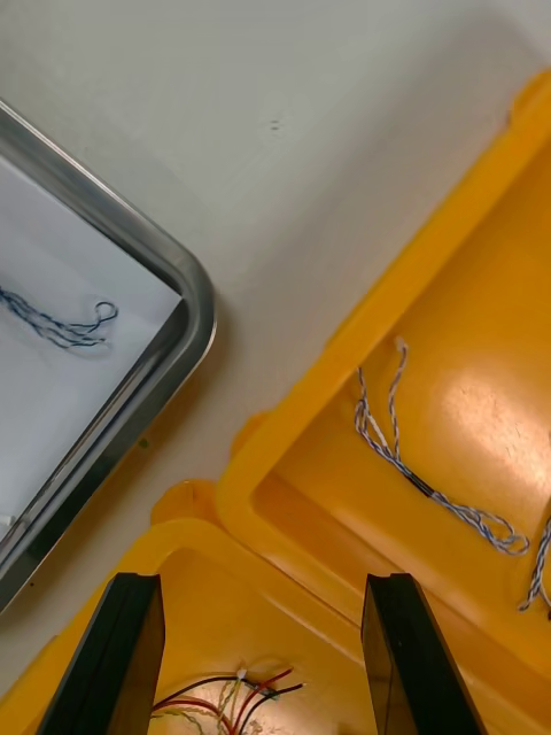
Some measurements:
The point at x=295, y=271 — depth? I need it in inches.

Approx. 10.1 inches

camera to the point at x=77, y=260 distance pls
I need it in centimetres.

Approx. 24.3 centimetres

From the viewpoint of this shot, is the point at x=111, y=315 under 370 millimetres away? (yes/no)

Yes

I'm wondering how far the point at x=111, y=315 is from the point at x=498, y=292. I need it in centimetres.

Approx. 22.2 centimetres

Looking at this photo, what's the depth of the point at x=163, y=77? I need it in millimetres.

Approx. 237 millimetres

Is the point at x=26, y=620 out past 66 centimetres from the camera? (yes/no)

No

